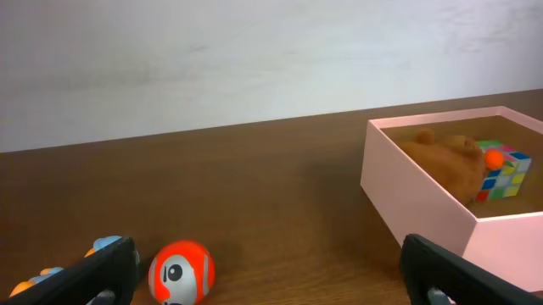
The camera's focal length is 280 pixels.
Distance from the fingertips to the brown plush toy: 28.5 centimeters.
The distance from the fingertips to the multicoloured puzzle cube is 37.0 centimeters.
